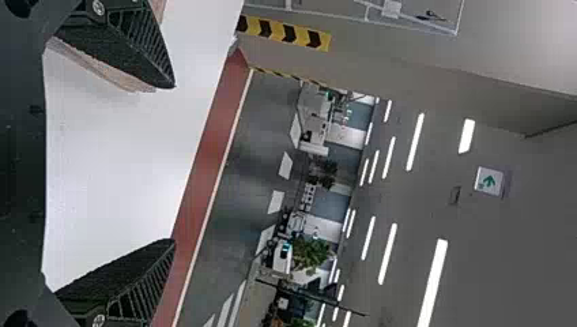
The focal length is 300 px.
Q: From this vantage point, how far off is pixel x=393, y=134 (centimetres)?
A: about 886.6cm
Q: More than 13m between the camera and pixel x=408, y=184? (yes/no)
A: no
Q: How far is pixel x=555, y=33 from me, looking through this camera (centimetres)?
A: about 195.4cm
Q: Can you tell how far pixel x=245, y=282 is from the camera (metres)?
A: about 5.987m
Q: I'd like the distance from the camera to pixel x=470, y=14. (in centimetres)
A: about 202.3cm
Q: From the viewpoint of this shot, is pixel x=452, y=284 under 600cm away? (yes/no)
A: yes
